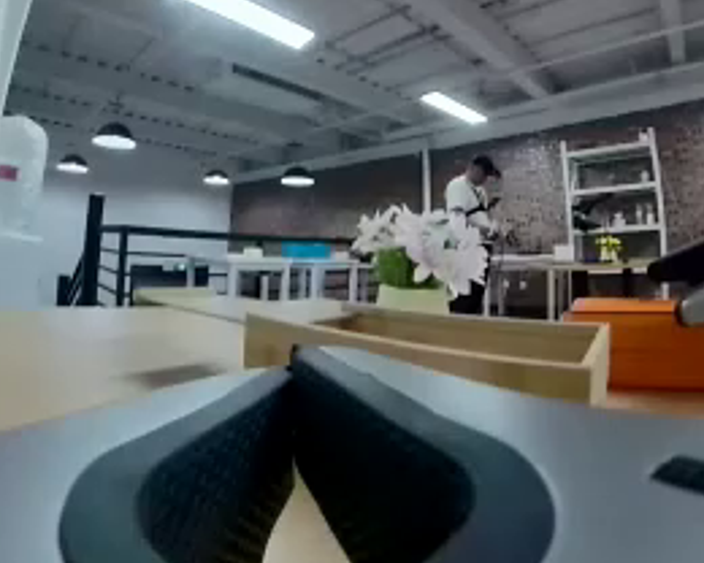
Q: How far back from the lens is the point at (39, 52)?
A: 281 cm
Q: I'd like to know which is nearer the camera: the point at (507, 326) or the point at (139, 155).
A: the point at (507, 326)
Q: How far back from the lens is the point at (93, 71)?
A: 320 cm
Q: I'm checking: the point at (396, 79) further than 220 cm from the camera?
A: yes
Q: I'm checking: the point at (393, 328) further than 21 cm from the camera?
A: yes
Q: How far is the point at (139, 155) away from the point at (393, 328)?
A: 501 cm
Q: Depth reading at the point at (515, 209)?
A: 407 cm
